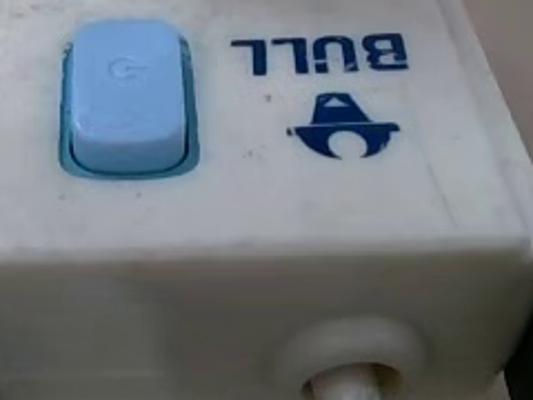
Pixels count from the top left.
### What is the 3D position of the blue rocker switch relative to the camera, given as x, y, z in mm with axes x forward, y right, z down?
(80, -2, -3)

### Taking the camera as the origin, where is the power strip? Express it as x, y, z in mm along x forward, y right, z down.
(79, 7, 3)

